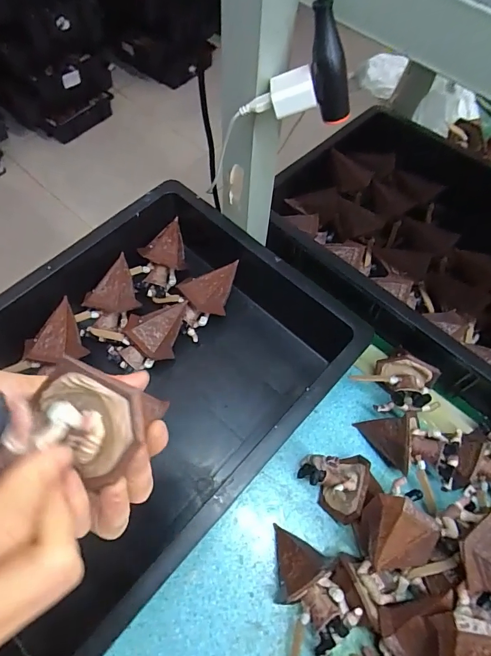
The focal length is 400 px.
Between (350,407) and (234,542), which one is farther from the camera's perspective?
(350,407)

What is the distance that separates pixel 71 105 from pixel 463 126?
1.45 metres

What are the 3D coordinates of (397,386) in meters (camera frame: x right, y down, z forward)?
(0.169, 0.065, 0.448)

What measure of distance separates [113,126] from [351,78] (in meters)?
1.24

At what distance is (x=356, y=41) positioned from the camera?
2.274 ft

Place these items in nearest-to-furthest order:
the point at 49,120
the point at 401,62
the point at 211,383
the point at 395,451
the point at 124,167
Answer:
the point at 395,451
the point at 211,383
the point at 401,62
the point at 49,120
the point at 124,167

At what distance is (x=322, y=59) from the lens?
0.29 m

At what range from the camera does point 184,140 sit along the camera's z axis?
1.78 meters

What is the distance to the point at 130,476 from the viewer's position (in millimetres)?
205

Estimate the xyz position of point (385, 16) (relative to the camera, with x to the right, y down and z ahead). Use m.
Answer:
(0.090, -0.202, 0.259)

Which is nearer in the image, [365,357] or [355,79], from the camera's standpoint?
[365,357]

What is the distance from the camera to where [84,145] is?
64.49 inches

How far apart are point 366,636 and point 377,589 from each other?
5.5cm

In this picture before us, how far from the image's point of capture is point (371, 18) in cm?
26.4

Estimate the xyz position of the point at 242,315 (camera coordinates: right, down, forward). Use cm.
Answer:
(-0.4, -1.6, 50.7)

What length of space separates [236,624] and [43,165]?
171.2 cm

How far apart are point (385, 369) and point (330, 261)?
0.14 meters

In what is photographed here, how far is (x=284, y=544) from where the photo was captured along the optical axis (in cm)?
39.3

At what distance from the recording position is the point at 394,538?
325 mm

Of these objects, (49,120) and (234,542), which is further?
(49,120)

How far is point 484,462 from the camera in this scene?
0.41 meters

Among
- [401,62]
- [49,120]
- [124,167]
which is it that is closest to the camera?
[401,62]

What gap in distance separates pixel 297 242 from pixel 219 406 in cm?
22.3
